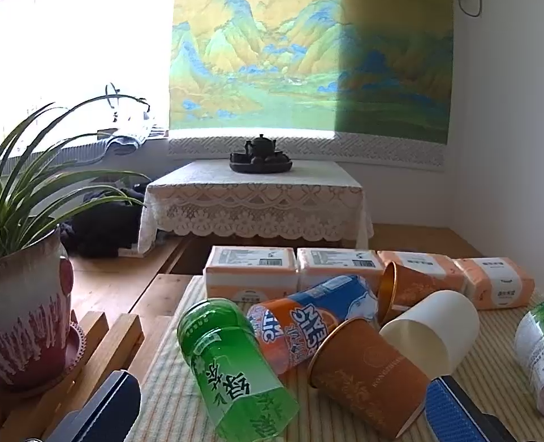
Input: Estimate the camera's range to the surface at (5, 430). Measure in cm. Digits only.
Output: 21.0
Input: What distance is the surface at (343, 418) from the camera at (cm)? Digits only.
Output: 24.5
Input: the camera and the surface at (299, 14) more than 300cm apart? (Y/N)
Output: N.
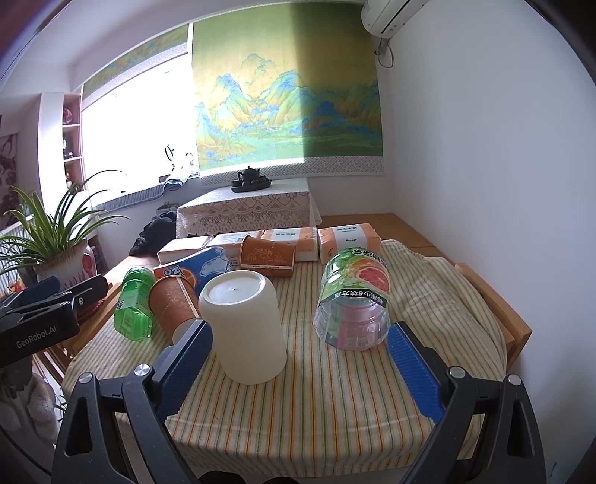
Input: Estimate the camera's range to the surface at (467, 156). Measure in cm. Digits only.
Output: 77.0
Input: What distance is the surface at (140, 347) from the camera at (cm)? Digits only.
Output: 24.4
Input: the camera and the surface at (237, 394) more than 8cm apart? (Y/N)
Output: Y.
